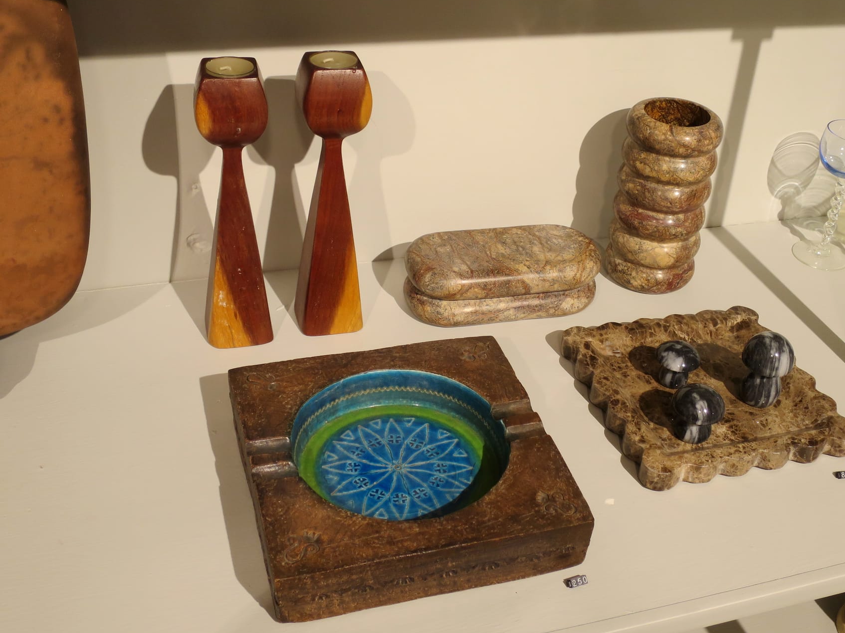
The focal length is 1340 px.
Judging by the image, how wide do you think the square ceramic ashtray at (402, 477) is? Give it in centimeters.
Approx. 22 centimeters
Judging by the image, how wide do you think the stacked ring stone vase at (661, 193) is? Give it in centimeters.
Approx. 7 centimeters
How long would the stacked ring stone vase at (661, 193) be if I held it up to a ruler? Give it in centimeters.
Approx. 15 centimeters
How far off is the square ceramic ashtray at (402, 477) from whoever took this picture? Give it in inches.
Approx. 35 inches
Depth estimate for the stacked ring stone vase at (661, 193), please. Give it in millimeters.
Approx. 1042 millimeters
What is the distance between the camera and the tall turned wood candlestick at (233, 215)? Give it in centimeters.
Approx. 95 centimeters
